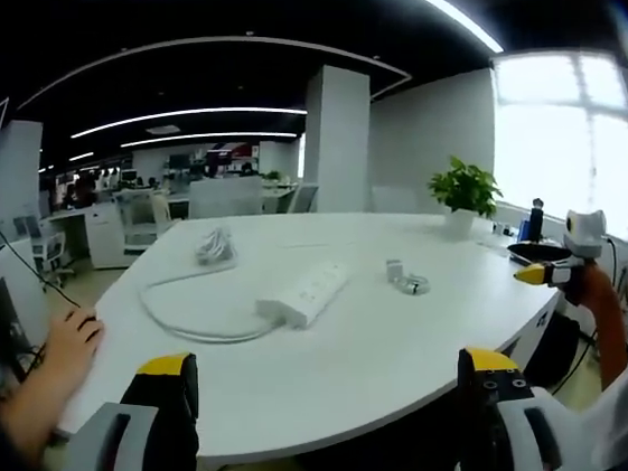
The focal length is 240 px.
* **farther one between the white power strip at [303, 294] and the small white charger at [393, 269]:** The small white charger.
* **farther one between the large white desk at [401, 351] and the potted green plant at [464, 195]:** The potted green plant.
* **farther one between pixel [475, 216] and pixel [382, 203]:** Pixel [382, 203].
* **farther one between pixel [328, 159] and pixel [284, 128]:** Pixel [284, 128].
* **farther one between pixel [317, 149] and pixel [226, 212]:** Pixel [317, 149].
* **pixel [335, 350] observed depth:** 28.6 centimetres.
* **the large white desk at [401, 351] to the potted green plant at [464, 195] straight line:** 89.3 centimetres.
